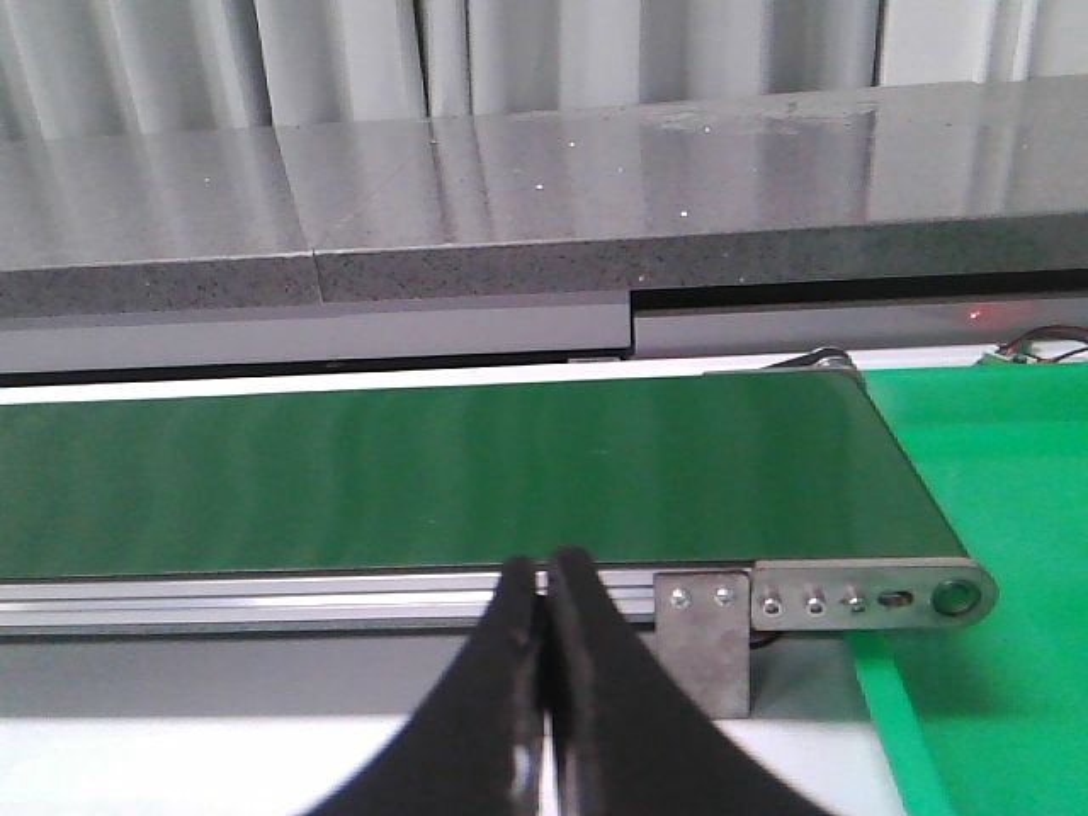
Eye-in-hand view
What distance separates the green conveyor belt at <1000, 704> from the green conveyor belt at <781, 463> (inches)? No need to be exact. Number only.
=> 5
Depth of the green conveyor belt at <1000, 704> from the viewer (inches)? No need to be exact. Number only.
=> 12
